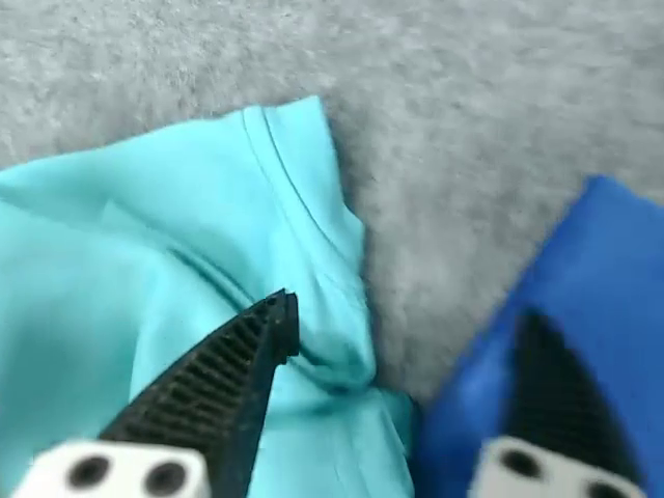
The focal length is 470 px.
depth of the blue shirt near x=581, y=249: 14cm
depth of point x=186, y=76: 16cm
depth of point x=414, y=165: 17cm
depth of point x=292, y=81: 16cm
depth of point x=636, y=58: 16cm
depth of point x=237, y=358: 10cm
